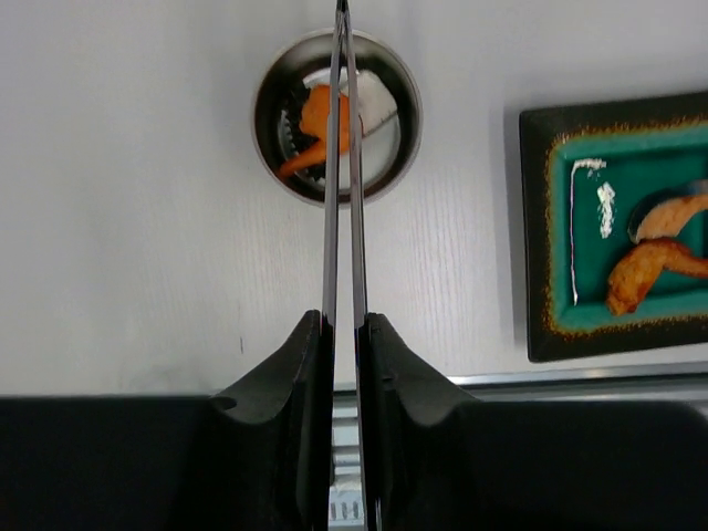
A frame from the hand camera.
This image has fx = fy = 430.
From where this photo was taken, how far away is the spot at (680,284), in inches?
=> 14.3
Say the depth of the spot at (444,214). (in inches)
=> 14.4
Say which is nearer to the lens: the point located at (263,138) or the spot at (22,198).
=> point located at (263,138)
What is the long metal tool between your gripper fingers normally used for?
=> Picking up food
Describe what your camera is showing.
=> Looking down at a pale table, your black gripper holds a long metal utensil over a metal bowl of food, with a green plate of food off to the right.
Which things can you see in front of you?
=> There is a round metal bowl with food in it, a square green plate with a dark rim and food on it, and a long metal utensil, all by a pale tabletop.
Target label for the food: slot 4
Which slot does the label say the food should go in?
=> Slot 4
